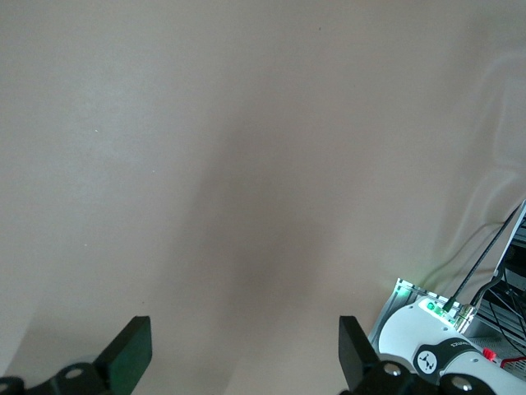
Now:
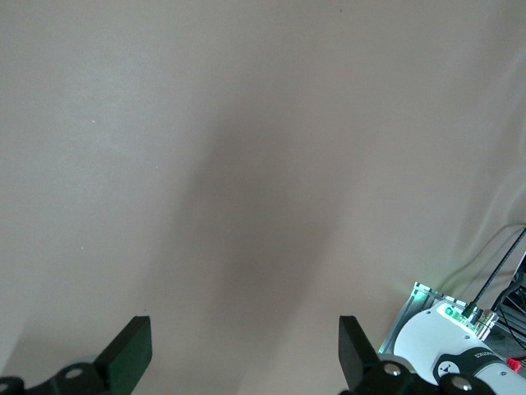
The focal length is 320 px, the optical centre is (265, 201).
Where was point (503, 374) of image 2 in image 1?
[475, 360]
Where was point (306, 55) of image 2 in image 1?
[289, 69]
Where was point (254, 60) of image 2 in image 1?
[242, 74]
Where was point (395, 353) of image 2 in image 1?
[380, 346]
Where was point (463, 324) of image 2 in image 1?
[443, 318]
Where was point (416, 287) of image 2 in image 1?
[399, 283]
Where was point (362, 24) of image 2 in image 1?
[341, 40]
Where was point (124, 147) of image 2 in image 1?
[124, 153]
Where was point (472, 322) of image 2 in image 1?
[453, 317]
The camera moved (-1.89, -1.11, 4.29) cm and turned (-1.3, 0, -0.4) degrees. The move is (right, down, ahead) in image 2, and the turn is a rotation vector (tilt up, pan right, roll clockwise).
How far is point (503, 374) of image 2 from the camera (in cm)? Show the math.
In image 1: (475, 360)
Lens distortion: small
With the camera's turn undone = (475, 360) rotated by (1.3, 0, 0.4) degrees = (472, 352)
Parallax in x = 472 − 503 = -31 px
Pixels from centre = 472 − 265 = 207 px
Depth = (focal length × move right − pixels from centre × move ahead) / parallax = (320 × (-1.89) − 207 × 4.29) / (-31) = (-604.8 − 888.03) / (-31) = -1492.83 / (-31) = 48.2 cm
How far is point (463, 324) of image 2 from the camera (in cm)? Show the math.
In image 1: (443, 318)
Lens distortion: small
With the camera's turn undone = (443, 318) rotated by (1.3, 0, 0.4) degrees = (441, 311)
Parallax in x = 441 − 463 = -22 px
Pixels from centre = 441 − 265 = 176 px
Depth = (focal length × move right − pixels from centre × move ahead) / parallax = (320 × (-1.89) − 176 × 4.29) / (-22) = (-604.8 − 755.04) / (-22) = -1359.84 / (-22) = 61.8 cm
